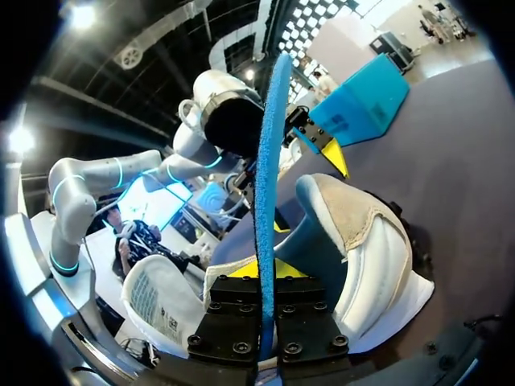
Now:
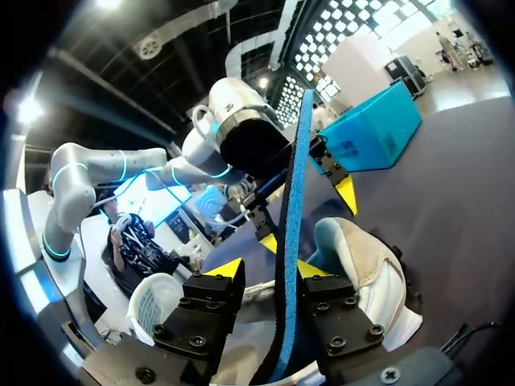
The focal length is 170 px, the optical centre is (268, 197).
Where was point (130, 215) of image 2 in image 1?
[134, 221]
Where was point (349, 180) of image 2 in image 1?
[334, 143]
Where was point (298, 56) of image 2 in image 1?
[281, 44]
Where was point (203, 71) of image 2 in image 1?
[187, 71]
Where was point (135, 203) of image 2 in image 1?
[138, 210]
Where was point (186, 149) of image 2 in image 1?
[176, 143]
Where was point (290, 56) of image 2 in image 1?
[274, 45]
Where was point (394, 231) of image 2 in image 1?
[393, 193]
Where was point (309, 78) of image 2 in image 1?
[295, 64]
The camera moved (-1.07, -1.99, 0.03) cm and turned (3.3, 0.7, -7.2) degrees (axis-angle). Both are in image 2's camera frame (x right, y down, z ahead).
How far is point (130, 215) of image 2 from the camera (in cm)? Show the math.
Same point in image 1: (134, 221)
Lens distortion: too large to triangulate
Estimated depth ≈ 111.2 cm
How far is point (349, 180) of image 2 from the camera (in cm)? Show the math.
Same point in image 1: (334, 143)
Lens distortion: too large to triangulate
Estimated depth ≈ 15.6 cm
